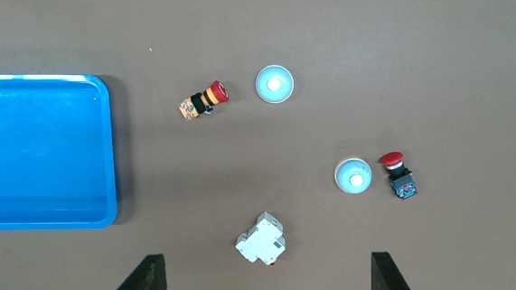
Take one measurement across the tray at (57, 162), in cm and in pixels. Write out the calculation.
Actual size ≈ 25.9 cm
Opposite edges: (58, 75), (58, 229)
Size in pixels = 229 - 75 = 154 px
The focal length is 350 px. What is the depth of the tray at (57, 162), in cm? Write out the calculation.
Depth = focal length · actual size / size in pixels = 350 · 25.9 / 154 = 58.9 cm
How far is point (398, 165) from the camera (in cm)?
59.1
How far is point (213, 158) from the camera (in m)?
0.613
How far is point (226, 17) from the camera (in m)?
0.581
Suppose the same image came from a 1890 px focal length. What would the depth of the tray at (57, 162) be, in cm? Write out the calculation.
Depth = focal length · actual size / size in pixels = 1890 · 25.9 / 154 = 317.9 cm
